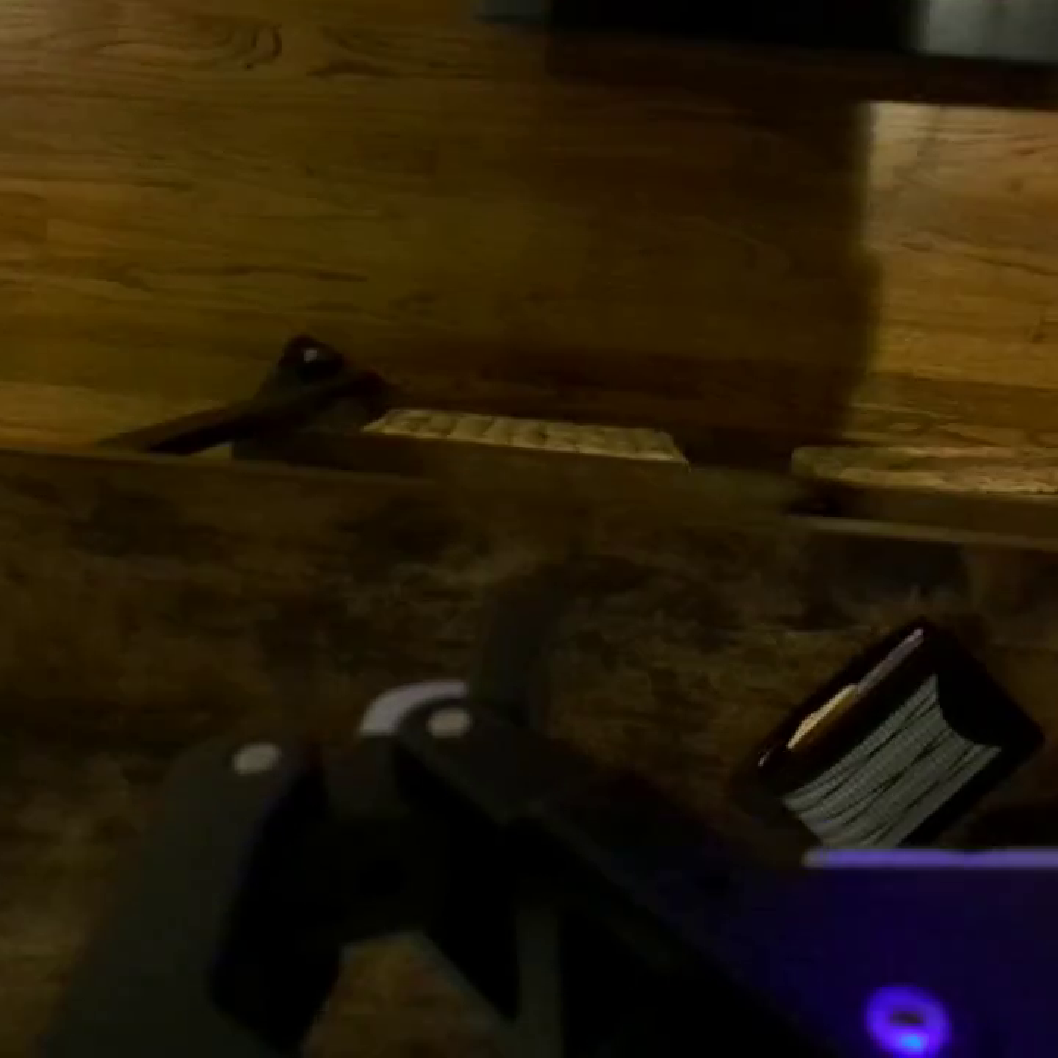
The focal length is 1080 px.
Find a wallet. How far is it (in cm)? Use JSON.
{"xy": [901, 742], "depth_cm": 49.9}
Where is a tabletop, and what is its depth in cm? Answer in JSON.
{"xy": [134, 617], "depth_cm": 50.0}
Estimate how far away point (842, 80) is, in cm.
120.0
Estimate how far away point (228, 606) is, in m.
0.501
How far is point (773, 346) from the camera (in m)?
1.253
